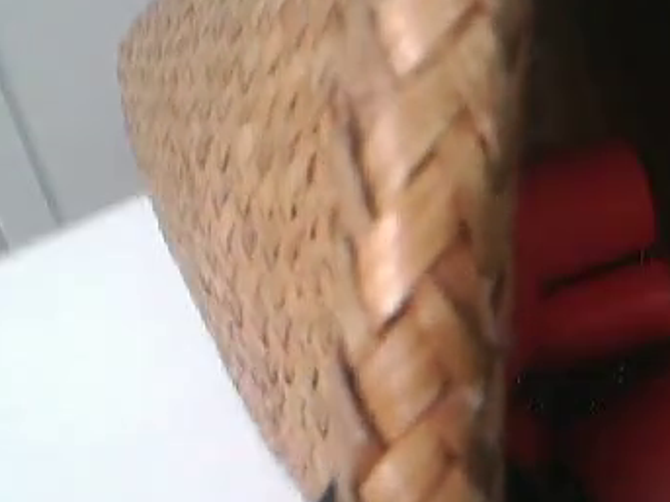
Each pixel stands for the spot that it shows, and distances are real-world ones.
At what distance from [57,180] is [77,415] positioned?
0.202 m

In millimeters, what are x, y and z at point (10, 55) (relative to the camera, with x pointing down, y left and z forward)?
(-127, 210, 654)

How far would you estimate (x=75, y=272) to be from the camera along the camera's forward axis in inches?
27.22

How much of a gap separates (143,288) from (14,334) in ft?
0.279

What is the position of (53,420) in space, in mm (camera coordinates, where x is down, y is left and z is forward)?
(99, 163, 577)

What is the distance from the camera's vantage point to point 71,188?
0.719 metres

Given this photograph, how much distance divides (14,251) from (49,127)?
0.300 ft

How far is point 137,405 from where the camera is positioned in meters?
0.578

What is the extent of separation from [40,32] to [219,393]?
273 mm

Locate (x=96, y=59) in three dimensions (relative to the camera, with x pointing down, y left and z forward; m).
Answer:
(-0.132, 0.164, 0.687)

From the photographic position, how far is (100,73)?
2.273 ft

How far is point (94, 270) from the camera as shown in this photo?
689mm

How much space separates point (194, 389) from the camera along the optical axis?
582 mm

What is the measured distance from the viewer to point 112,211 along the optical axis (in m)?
0.744

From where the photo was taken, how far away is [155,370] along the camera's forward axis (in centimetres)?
60.0

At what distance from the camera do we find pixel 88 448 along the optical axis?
1.825 feet
